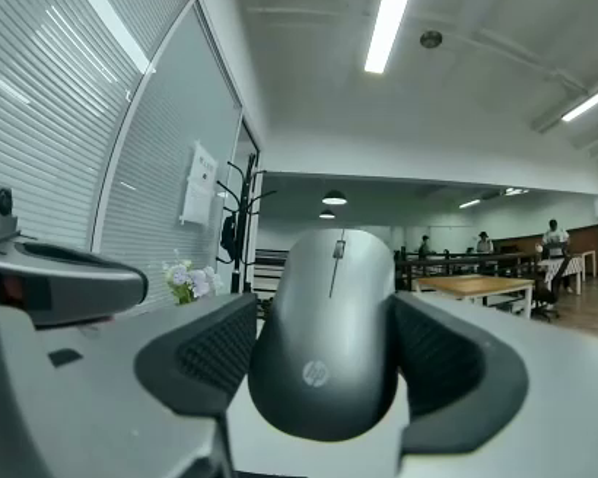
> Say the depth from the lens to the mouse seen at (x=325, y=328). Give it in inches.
3.5 inches.
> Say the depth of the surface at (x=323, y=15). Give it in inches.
62.7 inches.
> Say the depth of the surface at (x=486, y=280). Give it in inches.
80.6 inches.
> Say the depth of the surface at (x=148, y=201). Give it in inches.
35.4 inches.
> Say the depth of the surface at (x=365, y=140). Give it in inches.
108.8 inches.
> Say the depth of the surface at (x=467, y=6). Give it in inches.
42.6 inches.
